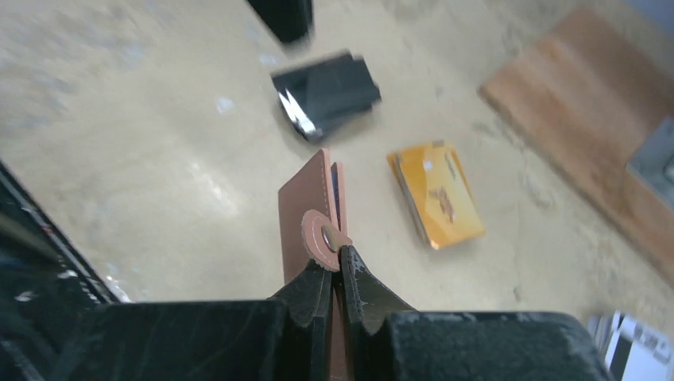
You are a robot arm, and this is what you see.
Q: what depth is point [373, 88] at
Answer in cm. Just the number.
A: 34
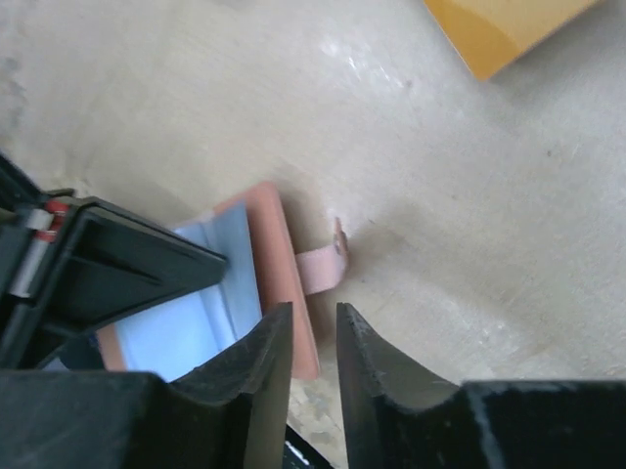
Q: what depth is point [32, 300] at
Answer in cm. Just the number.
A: 20
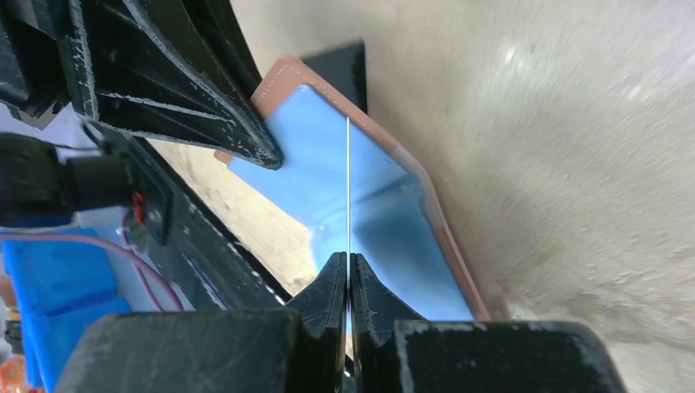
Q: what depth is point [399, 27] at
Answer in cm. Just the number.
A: 17
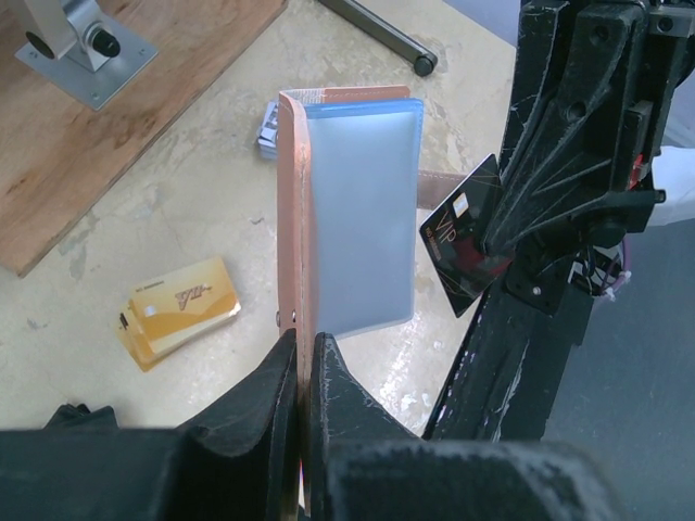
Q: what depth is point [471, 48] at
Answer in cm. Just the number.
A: 65
